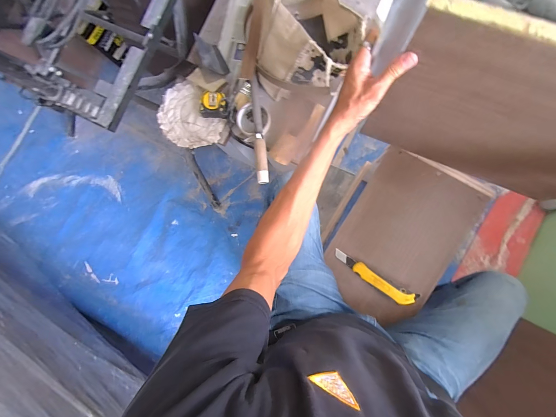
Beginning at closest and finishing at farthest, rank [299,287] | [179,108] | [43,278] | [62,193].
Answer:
[299,287]
[179,108]
[43,278]
[62,193]

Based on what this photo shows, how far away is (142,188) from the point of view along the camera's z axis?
3.925ft

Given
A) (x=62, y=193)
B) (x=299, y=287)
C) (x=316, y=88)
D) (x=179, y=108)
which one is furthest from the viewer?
(x=62, y=193)

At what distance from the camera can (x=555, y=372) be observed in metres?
0.61

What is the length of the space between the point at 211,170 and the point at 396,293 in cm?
89.1

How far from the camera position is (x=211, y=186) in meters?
1.14

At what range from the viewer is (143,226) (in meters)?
1.17

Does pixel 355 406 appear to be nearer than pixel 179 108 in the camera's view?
Yes

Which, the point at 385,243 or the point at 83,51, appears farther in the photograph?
the point at 83,51

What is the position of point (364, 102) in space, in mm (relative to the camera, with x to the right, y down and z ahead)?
(122, -149, 359)

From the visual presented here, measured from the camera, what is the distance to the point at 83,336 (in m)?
0.89

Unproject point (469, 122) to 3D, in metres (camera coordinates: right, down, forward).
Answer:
(0.300, -0.135, 0.400)

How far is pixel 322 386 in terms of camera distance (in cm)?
20.6

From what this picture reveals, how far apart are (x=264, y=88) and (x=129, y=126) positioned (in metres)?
0.90

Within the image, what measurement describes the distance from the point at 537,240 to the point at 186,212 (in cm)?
135.6

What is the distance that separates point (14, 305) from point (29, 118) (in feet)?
3.41

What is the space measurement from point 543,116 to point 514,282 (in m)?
0.39

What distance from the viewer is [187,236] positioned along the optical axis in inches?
45.28

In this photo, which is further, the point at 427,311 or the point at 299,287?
the point at 427,311

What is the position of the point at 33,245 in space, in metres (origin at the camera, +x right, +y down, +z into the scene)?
(-1.155, 0.176, 1.206)

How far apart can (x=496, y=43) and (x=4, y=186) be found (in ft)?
6.42

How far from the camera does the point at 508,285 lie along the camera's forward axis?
0.55 m

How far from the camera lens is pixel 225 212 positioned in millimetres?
1120
